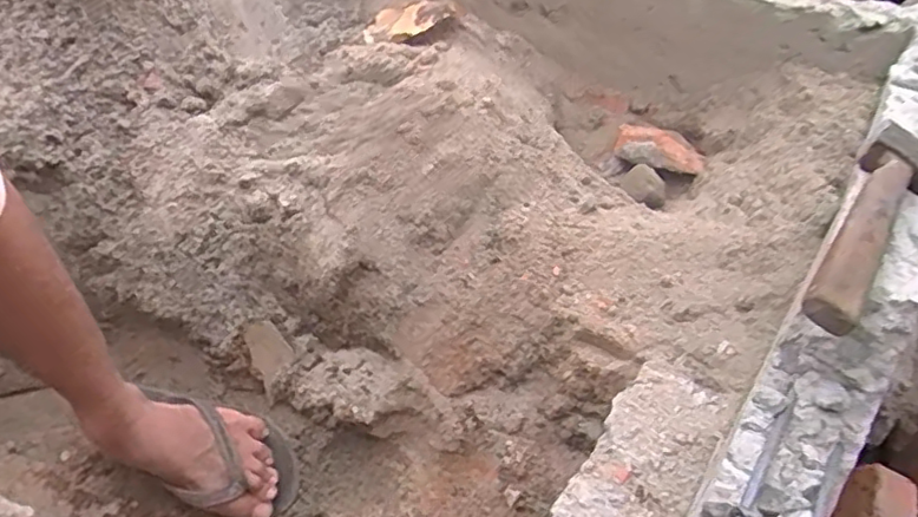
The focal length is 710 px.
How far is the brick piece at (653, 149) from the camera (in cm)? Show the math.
Opposite edges: (615, 141), (704, 159)
Actual size ≈ 12.8 cm
Size in pixels = √((704 − 615)² + (159 − 141)²) = 91 px
Depth = focal length × actual size ÷ size in pixels = 710 × 12.8 ÷ 91 = 99.9 cm
